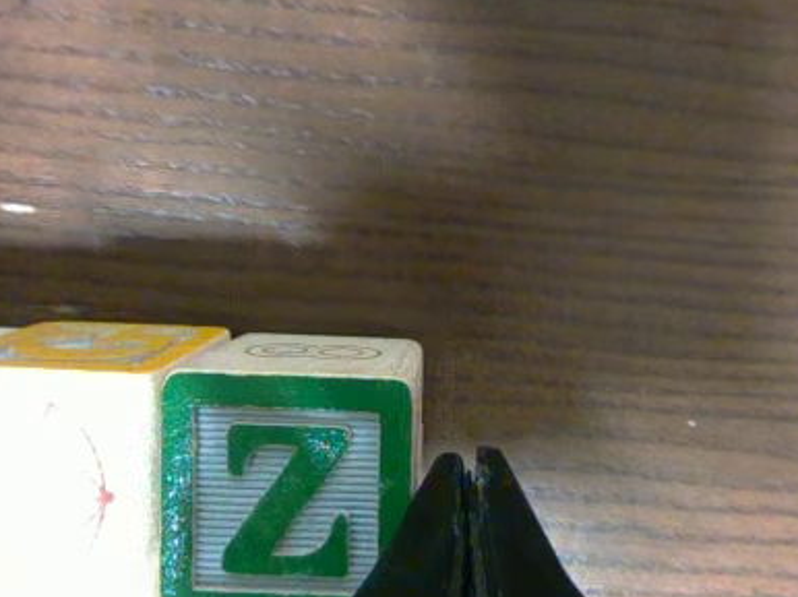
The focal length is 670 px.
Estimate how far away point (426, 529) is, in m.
0.069
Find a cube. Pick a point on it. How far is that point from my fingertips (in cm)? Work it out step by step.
Where the fingertips would meet: pixel (449, 509), depth ≈ 9.5 cm
Cube: pixel (288, 407), depth ≈ 7.9 cm
Ahead = object depth − fingertip depth = 7.9 − 9.5 = -1.6 cm
Right of the fingertips ≈ -1.9 cm
Down from the fingertips ≈ -1.8 cm
Distance = √(ahead² + right² + down²) = √((-1.6)² + (-1.9)² + (-1.8)²) = 3.1 cm
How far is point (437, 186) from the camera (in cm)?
11.0
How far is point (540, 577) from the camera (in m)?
0.061
